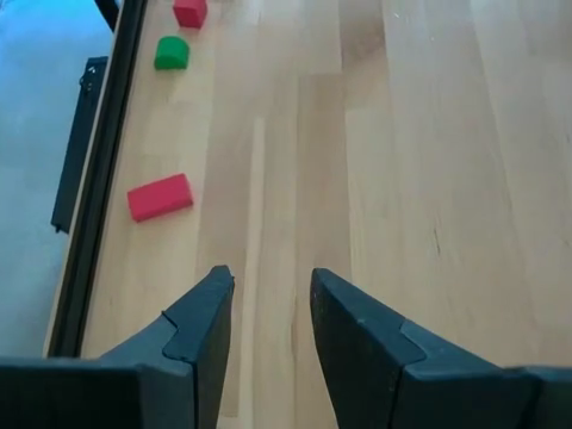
Using screen coordinates where y increases downward, is the dy needed to move a cursor from the red block seen at (160, 197) to the green block seen at (171, 60) positive or negative? negative
Sideways bump of the red block seen at (160, 197) with the gripper: trailing edge is right or left, camera view? right
As a diptych made by cutting this image in two, which panel omits the green block seen at (171, 60), left or right? right
